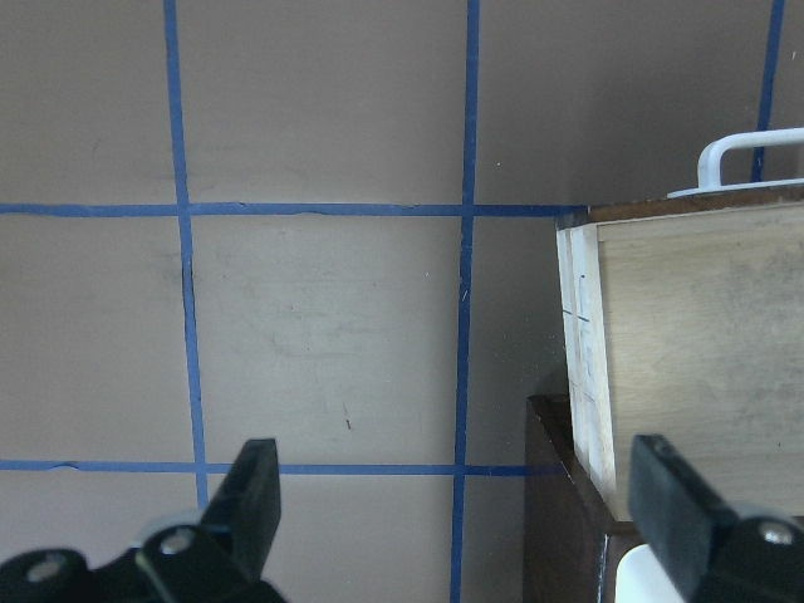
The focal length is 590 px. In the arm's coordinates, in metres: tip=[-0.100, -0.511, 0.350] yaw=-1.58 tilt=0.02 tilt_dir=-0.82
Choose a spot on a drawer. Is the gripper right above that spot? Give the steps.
Drawer: pixel (679, 353)
Spot straight below the gripper: (428, 267)
Error right in the image ≈ 0.164 m
Error up in the image ≈ -0.043 m
Image right, in the arm's axes = (cos(yaw), sin(yaw)) = (cos(-1.58), sin(-1.58)) = (-0.009, -1.000)
Image up, in the arm's axes = (-sin(yaw), cos(yaw)) = (1.000, -0.009)
Move = error right · image right + error up · image up = 0.164 · (-0.009, -1.000) + (-0.043) · (1.000, -0.009) = (-0.044, -0.164) m
Target = tip + move = (-0.100, -0.511) + (-0.044, -0.164) = (-0.144, -0.675) m
Length of the move = √((-0.044)² + (-0.164)²) = 0.170 m
Lined up (within 0.02 m)? 0.170 ≥ 0.02, so no
